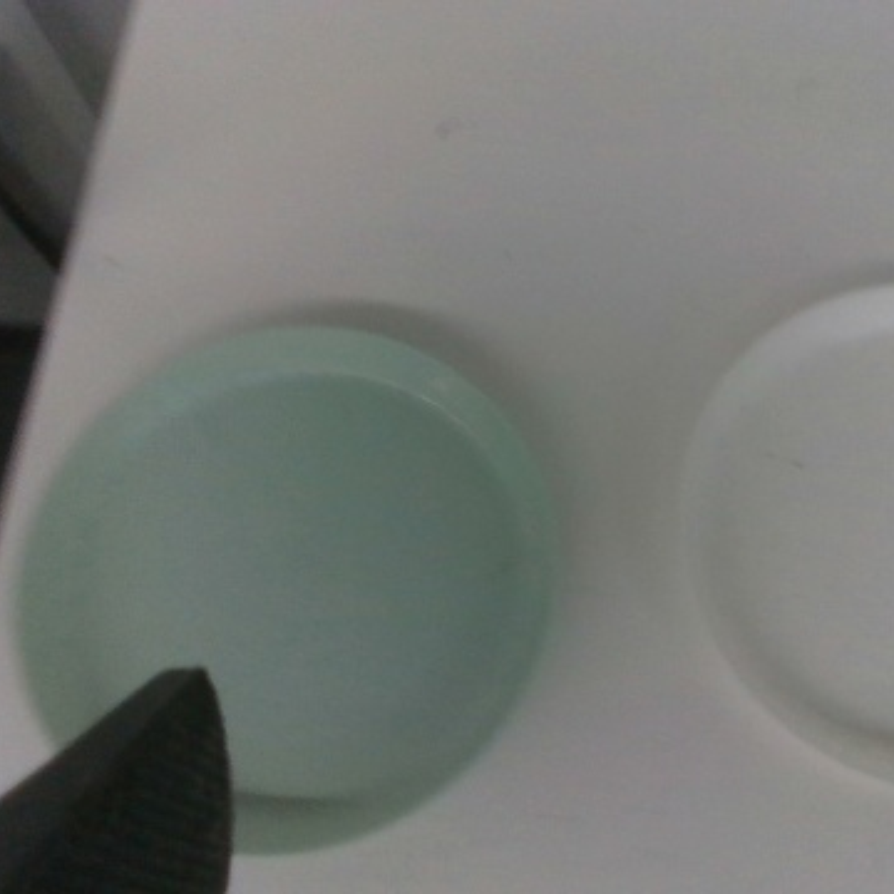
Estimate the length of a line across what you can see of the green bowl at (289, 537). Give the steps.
Physical size ~ 18.1 cm
Edges: (75, 449), (507, 704)
Apparent size = sqrt((507 - 75)**2 + (704 - 449)**2) = 502 px
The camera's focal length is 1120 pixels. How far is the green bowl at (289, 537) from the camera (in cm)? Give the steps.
Distance = focal length * physical size / apparent size = 1120 * 18.1 / 502 = 40.4 cm
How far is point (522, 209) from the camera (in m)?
0.46
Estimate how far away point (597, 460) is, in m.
0.42
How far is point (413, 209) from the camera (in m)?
0.46
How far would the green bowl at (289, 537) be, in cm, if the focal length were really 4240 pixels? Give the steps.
Distance = focal length * physical size / apparent size = 4240 * 18.1 / 502 = 152.9 cm
